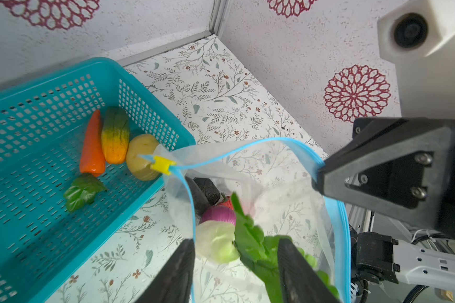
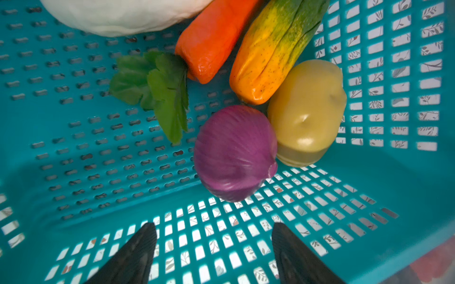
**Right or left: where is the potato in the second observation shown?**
right

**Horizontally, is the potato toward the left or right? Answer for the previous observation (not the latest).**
left

